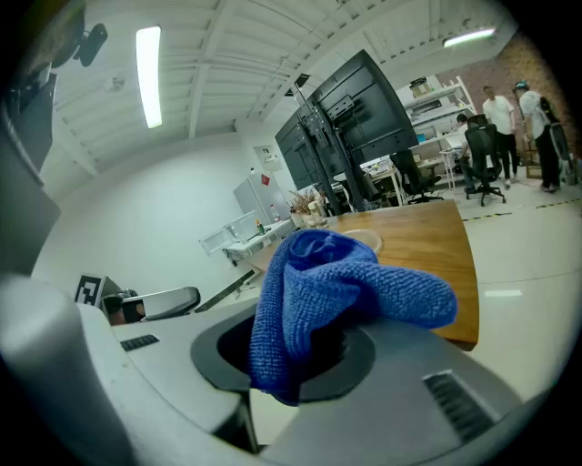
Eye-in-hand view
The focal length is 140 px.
I want the one farther from the camera, the spot at (260, 251) or the spot at (282, 167). Reply in plain English.
The spot at (282, 167), by depth.
Let me know the depth of the spot at (373, 308). Give it in meters. Reply in plain English.
Looks like 0.06 metres.
Where along the depth axis is the spot at (215, 258), counting from the camera in meters? Reply in plain English.
I'd estimate 2.05 metres.
How distant is the spot at (202, 157) from the spot at (282, 167) in meters? Reply in plain English.
It's about 1.53 metres.
What is the distance between the camera and the spot at (234, 127) in meters? Reply in plain English.
Depth: 2.27 metres.
Measure how far the spot at (373, 308) and the spot at (260, 251) are from each other. Give it in meters. Reply in plain English.
0.88 metres
